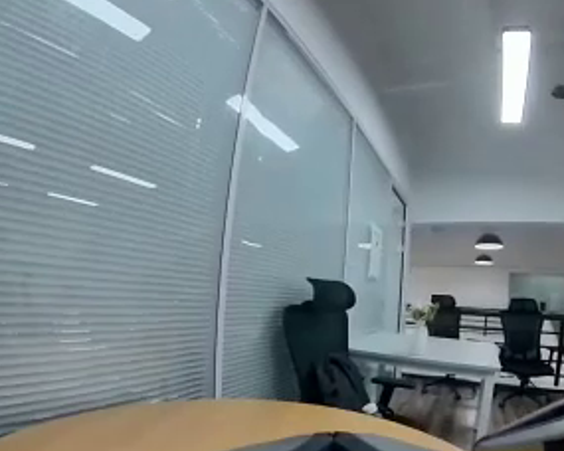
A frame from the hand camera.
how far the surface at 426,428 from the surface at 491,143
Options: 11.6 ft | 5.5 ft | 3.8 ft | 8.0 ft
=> 11.6 ft
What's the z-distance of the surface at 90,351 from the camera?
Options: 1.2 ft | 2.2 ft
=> 2.2 ft
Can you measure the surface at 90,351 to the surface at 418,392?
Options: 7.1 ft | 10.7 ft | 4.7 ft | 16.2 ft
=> 10.7 ft
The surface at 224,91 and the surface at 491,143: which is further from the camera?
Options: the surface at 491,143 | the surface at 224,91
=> the surface at 491,143
